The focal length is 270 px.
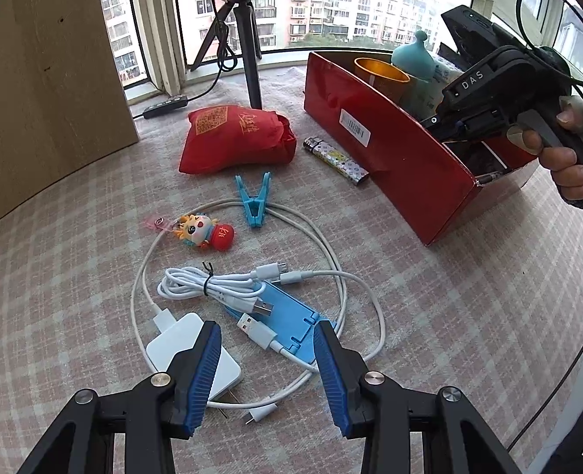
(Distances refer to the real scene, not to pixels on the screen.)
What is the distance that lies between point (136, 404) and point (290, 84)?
1.511 feet

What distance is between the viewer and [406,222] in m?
0.249

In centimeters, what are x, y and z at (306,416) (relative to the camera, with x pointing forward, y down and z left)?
(15.1, 12.0, -1.3)

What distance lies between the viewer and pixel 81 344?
0.156m

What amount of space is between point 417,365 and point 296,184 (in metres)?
0.199

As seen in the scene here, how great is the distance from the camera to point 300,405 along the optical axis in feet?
0.507

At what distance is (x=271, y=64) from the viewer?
0.427 metres

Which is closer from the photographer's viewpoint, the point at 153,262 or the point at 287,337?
the point at 287,337

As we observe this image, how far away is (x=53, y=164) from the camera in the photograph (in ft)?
0.782

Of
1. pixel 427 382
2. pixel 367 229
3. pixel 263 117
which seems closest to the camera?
pixel 427 382

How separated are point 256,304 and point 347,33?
60.8cm

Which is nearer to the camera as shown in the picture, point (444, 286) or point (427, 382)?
point (427, 382)

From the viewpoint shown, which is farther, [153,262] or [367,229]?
[367,229]

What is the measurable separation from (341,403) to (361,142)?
257 millimetres

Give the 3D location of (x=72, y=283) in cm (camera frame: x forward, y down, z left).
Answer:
(18.4, 4.0, 20.3)

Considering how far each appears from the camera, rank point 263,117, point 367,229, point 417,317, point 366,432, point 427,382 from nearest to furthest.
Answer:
point 366,432 → point 427,382 → point 417,317 → point 367,229 → point 263,117

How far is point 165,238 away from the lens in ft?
0.715

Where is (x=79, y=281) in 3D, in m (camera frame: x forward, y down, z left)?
(0.186, 0.038, 0.193)

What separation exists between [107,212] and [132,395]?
0.236m

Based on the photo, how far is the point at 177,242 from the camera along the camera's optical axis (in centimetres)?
21.7

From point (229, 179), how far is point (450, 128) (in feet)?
0.733

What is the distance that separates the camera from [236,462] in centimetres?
12.7

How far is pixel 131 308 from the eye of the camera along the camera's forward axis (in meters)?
0.179
